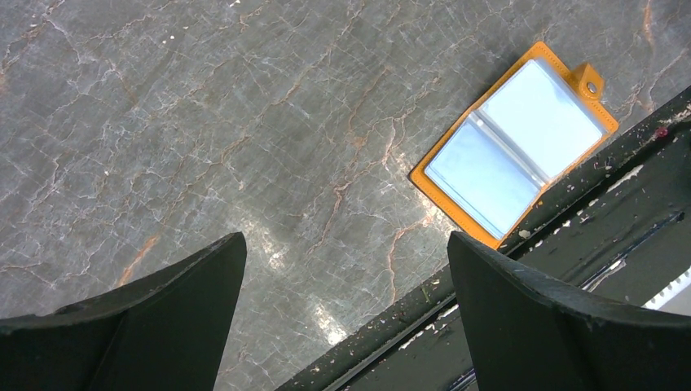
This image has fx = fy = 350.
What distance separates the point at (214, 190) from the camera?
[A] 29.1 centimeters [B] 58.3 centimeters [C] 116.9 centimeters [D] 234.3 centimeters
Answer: A
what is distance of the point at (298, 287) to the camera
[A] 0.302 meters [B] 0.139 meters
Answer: A
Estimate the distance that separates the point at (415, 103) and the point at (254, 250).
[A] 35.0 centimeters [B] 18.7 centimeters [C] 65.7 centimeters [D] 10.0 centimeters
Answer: B
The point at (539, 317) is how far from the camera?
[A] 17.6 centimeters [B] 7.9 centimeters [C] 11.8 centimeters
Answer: B
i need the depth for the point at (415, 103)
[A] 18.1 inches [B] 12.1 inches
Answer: B
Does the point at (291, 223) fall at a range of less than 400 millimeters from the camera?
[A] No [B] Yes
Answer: B
